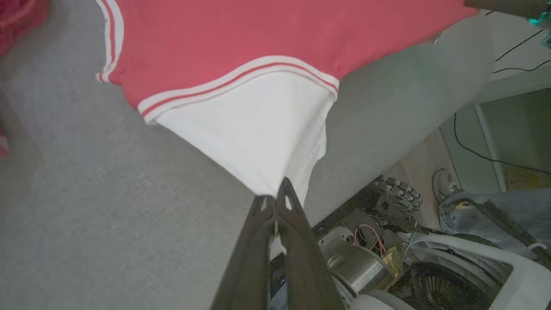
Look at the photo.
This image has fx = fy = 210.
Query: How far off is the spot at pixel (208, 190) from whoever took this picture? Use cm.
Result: That's 23cm.
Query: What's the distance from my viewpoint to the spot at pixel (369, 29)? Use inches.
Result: 8in or so.
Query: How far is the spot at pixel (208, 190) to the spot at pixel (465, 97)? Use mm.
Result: Best guess: 536mm.
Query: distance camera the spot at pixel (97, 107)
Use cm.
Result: Roughly 19cm from the viewpoint.
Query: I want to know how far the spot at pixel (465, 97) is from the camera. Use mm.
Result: The camera is 423mm from the spot at pixel (465, 97).
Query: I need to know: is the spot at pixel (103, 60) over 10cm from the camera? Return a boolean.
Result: true
